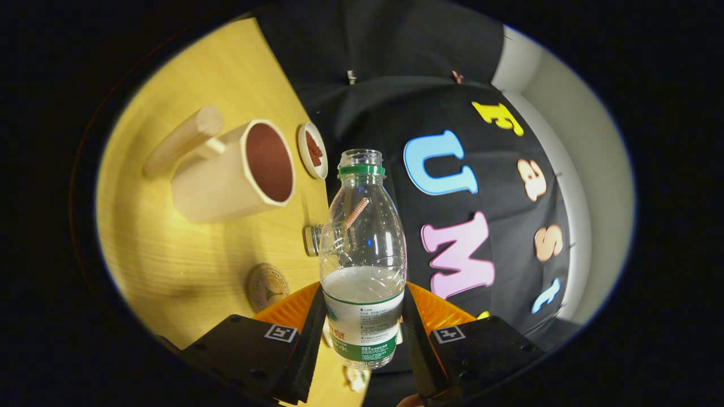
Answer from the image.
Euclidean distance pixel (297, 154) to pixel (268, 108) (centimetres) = 19.5
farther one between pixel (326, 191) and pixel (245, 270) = pixel (326, 191)
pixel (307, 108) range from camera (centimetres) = 86.4
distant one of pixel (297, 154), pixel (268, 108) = pixel (297, 154)
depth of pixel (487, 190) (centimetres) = 67.5
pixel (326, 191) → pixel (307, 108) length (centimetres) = 62.0
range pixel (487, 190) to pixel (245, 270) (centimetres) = 85.2
